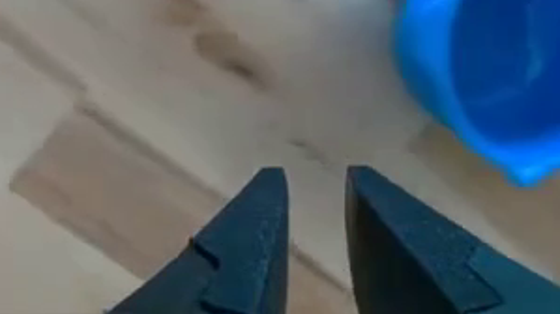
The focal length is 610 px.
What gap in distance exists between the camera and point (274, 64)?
0.212 m

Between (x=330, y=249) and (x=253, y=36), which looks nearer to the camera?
(x=253, y=36)

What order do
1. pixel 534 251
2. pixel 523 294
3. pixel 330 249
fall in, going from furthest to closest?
pixel 534 251 → pixel 330 249 → pixel 523 294

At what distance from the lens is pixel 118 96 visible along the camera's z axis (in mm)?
202

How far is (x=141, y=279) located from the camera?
0.224 m

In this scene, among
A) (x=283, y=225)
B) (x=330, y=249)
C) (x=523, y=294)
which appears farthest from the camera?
(x=330, y=249)

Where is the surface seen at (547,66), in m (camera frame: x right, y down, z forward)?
(0.098, -0.034, 0.222)

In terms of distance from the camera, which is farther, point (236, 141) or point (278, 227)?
point (236, 141)

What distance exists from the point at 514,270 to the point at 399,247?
0.013m

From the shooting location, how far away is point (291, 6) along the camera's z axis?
0.207 meters

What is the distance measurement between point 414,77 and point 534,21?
0.057 meters

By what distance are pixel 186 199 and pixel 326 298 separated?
72mm

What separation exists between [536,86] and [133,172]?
148mm

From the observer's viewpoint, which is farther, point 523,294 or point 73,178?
point 73,178

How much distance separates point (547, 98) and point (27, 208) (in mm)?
184

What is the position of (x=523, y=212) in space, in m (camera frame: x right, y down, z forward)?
(0.101, 0.022, 0.259)

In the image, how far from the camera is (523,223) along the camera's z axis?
0.261 meters

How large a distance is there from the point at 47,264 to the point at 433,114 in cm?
14.5

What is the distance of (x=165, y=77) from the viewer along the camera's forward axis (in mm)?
204

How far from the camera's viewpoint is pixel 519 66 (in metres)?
0.227

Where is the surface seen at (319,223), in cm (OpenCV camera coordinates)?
(1.5, 2.5, 23.7)

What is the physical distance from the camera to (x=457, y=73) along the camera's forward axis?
224 mm

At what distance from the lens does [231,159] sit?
0.719 ft
